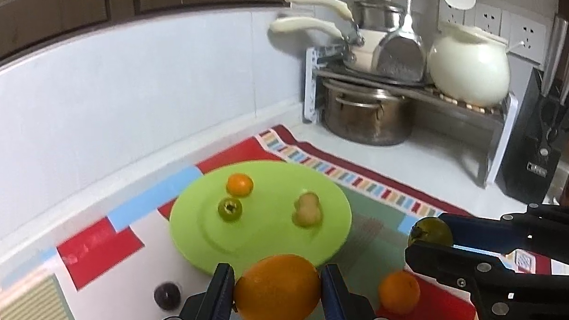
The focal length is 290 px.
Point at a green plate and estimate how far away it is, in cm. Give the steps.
Position in the image: (265, 230)
Opposite edges: (169, 228), (348, 205)
Span in pixels = √((348 - 169)² + (228 - 205)²) = 180 px
Real span ≈ 21.8 cm
Depth = focal length × real span / span in pixels = 290 × 21.8 / 180 = 35.1 cm
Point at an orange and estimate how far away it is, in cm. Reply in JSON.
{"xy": [278, 290], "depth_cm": 10.5}
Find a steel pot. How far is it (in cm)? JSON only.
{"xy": [364, 114], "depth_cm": 48.7}
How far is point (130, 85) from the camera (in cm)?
31.3
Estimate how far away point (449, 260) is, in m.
0.118
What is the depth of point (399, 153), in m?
0.503
